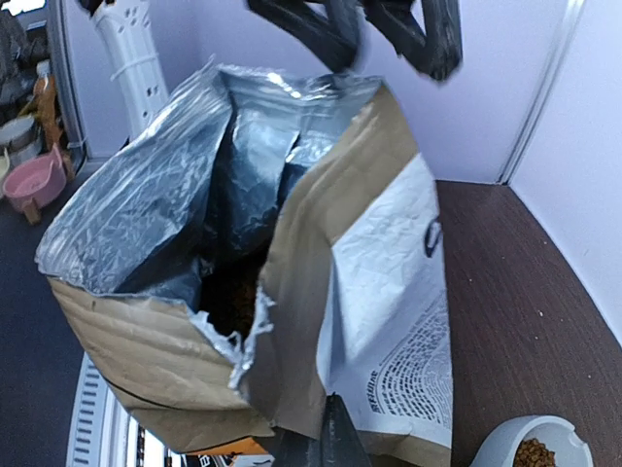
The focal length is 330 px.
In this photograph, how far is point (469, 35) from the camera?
1.721 ft

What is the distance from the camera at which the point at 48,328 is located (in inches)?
12.21

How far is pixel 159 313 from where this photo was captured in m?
0.073

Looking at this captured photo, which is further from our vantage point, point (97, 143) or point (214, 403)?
point (97, 143)

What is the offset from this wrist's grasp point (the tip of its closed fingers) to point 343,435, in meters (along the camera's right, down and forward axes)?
(0.005, -0.006, -0.024)

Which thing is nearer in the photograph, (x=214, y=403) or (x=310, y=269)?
(x=214, y=403)

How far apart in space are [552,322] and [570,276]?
0.523 ft

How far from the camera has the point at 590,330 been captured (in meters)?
0.423

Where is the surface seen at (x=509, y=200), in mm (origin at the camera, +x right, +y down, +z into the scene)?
(455, -71, 681)

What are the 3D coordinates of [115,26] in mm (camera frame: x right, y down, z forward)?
(-226, -230, 274)

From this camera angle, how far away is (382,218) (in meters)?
0.100

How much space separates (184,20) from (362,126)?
1.749 ft

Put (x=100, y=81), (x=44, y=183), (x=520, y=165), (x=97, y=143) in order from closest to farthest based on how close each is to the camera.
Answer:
(x=44, y=183) → (x=100, y=81) → (x=97, y=143) → (x=520, y=165)

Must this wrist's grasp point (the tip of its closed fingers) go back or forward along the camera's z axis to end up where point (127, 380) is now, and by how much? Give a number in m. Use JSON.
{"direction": "back", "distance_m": 0.019}

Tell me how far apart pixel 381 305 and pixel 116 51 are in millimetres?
391

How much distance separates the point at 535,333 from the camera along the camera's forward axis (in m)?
0.413

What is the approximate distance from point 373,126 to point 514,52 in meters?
0.710

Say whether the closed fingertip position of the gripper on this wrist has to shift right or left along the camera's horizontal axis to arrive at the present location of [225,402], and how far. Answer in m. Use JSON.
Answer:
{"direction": "left", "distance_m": 0.023}

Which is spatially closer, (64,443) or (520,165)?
(64,443)

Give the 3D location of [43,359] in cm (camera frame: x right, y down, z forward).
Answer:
(-32.7, 15.4, 28.0)

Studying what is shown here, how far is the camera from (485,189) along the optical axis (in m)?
0.696

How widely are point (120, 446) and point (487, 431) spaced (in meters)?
0.403

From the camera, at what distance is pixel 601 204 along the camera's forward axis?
49.2cm

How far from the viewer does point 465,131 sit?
67.7 centimetres

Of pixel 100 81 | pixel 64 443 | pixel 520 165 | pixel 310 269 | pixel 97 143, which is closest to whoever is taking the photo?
pixel 310 269

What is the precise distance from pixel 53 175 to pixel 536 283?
2.863 ft

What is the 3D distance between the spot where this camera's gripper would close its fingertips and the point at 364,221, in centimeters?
5.9
